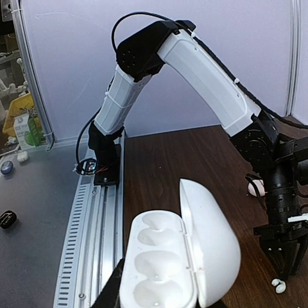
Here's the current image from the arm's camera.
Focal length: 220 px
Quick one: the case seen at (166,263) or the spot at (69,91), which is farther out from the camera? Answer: spot at (69,91)
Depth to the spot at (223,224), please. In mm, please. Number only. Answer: 73
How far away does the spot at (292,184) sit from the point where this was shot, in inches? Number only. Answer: 11.7
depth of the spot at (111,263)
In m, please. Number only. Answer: 0.363
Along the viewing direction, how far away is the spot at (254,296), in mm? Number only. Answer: 274
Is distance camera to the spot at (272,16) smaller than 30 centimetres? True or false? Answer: False.
